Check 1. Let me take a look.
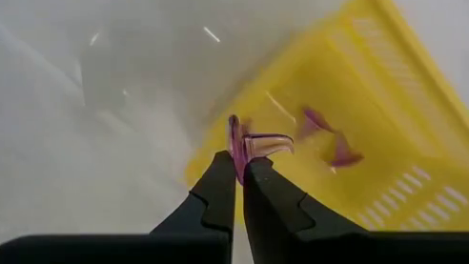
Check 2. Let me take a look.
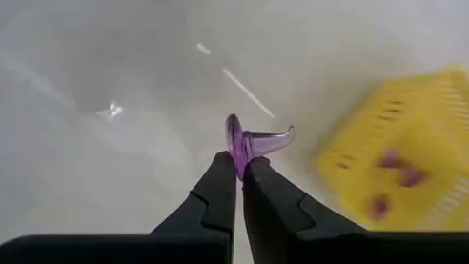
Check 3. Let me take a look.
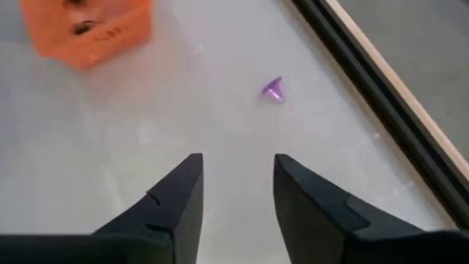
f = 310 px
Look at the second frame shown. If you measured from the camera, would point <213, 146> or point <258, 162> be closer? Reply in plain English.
Between point <213, 146> and point <258, 162>, the one closer to the camera is point <258, 162>.
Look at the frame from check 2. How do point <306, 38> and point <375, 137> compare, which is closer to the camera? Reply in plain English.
Measured from the camera, the closer of point <306, 38> and point <375, 137> is point <306, 38>.
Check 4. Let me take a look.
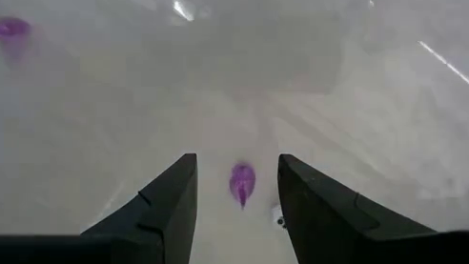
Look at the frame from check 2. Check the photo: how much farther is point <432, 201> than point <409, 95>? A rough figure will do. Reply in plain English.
Compared with point <409, 95>, point <432, 201> is farther from the lens by 60 millimeters.
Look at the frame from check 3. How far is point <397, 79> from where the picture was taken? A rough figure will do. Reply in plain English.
Relative to the camera, point <397, 79> sits at a depth of 295 millimeters.
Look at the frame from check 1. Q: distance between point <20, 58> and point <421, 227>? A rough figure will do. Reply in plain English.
The distance from point <20, 58> to point <421, 227> is 251 millimeters.
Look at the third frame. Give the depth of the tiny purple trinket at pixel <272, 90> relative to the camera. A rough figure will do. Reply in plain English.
Relative to the camera, the tiny purple trinket at pixel <272, 90> sits at a depth of 301 millimeters.
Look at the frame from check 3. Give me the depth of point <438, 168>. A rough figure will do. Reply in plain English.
Point <438, 168> sits 268 millimeters from the camera.
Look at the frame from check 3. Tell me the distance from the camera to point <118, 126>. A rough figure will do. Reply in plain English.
In camera coordinates, point <118, 126> has a depth of 295 millimeters.
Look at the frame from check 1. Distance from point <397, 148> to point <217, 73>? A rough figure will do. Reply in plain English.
Going straight from point <217, 73> to point <397, 148> covers 136 millimeters.
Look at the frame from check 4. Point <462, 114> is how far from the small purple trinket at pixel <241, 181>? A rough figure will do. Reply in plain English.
The actual distance between the small purple trinket at pixel <241, 181> and point <462, 114> is close to 121 millimeters.
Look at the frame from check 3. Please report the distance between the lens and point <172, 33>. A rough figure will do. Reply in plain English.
As far as I can tell, point <172, 33> is 327 millimeters from the camera.
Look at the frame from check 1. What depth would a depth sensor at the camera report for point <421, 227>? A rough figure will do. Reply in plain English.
Point <421, 227> is at a depth of 200 millimeters.
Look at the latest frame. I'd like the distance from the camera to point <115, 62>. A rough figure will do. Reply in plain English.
The distance between the lens and point <115, 62> is 153 millimeters.
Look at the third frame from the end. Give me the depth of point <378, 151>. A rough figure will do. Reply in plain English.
Point <378, 151> sits 262 millimeters from the camera.
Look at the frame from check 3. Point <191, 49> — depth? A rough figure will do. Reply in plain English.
The range from the camera to point <191, 49> is 319 millimeters.
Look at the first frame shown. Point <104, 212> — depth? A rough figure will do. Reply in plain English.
The z-distance from the camera to point <104, 212> is 192 millimeters.
